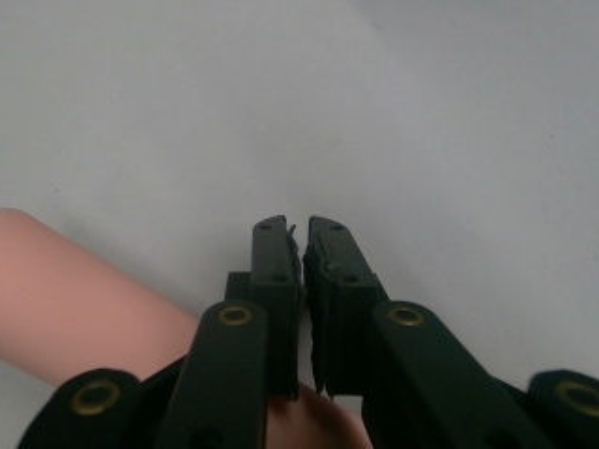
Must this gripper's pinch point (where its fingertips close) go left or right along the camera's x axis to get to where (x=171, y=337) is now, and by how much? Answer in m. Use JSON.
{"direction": "left", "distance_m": 0.024}

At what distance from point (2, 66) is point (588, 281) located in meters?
0.197

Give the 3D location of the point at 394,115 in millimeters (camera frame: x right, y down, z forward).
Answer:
(32, -37, 142)

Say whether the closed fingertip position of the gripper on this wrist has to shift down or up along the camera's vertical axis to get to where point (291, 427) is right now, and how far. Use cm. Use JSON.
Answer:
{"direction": "down", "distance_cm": 3.0}

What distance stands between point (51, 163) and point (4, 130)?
2.0 centimetres

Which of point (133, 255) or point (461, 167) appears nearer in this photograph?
point (133, 255)

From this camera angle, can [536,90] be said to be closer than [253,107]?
No

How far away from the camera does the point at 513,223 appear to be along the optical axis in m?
0.133

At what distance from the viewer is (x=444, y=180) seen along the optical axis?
135mm

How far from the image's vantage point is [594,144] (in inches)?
5.86

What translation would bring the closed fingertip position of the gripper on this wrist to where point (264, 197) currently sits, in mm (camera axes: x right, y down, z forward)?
(-9, -15, 11)

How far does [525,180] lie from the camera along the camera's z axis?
0.458ft

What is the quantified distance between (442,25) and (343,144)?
0.229 ft

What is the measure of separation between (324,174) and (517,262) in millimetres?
64

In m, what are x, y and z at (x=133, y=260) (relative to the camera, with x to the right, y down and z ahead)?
(-0.046, 0.010, 0.110)

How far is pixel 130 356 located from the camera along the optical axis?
0.251 ft

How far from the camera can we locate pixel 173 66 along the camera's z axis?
136 millimetres

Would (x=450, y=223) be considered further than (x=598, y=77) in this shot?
No

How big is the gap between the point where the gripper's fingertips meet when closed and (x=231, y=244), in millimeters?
19

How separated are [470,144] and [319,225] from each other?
76 mm

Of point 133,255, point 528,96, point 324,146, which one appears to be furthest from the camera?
point 528,96

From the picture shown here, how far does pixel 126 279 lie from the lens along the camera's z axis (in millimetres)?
86

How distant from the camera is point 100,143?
121 mm

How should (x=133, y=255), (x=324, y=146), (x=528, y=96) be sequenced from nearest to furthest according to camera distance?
(x=133, y=255) < (x=324, y=146) < (x=528, y=96)

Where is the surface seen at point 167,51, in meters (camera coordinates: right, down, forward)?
(-0.046, -0.060, 0.137)

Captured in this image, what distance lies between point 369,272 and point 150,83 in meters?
0.101

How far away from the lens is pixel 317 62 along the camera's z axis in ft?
0.477
